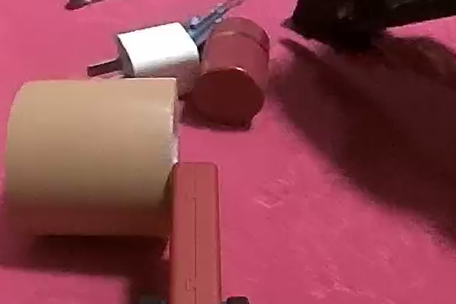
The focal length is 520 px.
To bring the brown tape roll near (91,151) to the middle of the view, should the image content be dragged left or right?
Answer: right
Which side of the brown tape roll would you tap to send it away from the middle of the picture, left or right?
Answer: right
